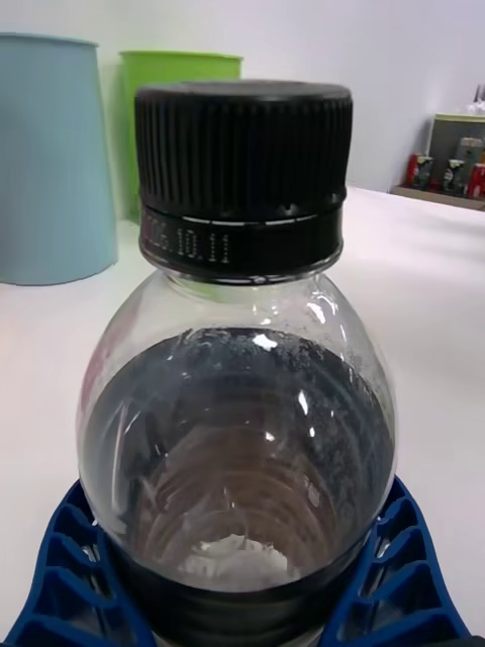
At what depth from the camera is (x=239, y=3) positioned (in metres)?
0.644

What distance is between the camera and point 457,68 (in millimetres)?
1445

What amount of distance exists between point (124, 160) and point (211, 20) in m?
0.265

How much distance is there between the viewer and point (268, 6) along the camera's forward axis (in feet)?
2.263

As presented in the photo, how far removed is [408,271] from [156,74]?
38.7 centimetres

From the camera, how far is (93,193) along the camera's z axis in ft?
1.376

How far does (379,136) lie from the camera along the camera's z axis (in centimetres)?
120.3

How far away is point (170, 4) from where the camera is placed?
55.6 centimetres

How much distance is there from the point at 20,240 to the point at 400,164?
4.491 ft

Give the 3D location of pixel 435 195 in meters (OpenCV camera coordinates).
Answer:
(0.714, -0.477, 1.445)

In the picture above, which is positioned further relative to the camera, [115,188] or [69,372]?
[115,188]

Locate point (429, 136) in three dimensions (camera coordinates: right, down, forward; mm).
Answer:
(705, -704, 1469)

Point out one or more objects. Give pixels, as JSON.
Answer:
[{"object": "bottle", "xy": [243, 403]}]

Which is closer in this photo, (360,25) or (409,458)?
(409,458)

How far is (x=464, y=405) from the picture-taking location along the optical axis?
280 mm

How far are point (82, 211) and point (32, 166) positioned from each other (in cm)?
6.3

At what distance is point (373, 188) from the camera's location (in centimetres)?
131.7

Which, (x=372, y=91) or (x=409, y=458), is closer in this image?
(x=409, y=458)
